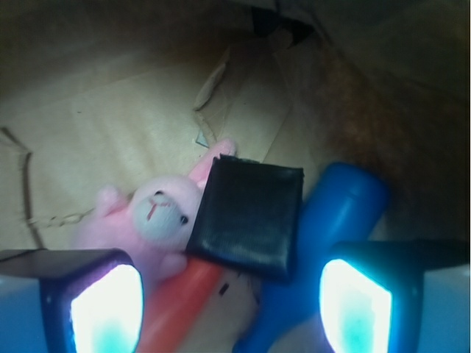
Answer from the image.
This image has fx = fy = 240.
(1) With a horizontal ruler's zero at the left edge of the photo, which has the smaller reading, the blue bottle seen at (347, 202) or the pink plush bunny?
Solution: The pink plush bunny
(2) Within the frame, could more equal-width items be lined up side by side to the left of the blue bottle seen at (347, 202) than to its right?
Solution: Yes
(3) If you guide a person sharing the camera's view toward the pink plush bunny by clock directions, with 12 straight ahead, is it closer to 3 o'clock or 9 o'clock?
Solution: 9 o'clock
